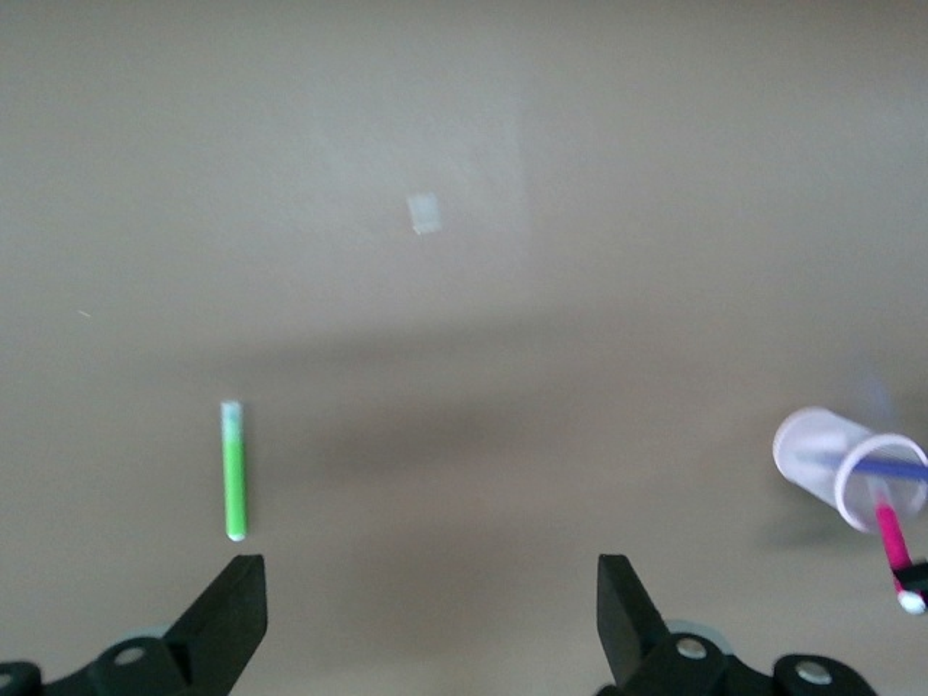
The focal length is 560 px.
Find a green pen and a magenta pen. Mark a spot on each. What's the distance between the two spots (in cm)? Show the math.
Green pen: at (234, 473), depth ≈ 51.9 cm
Magenta pen: at (892, 540), depth ≈ 48.1 cm
Gap across the image ≈ 58.6 cm
Depth gap = 51.9 - 48.1 = 3.8 cm
Straight-line distance = √(gap across the image² + depth gap²) = √(58.6² + 3.8²) = 58.7 cm
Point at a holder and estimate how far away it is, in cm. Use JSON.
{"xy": [846, 461], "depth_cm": 48.9}
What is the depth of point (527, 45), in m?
0.472
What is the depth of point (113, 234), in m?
0.469
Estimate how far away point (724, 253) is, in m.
0.533
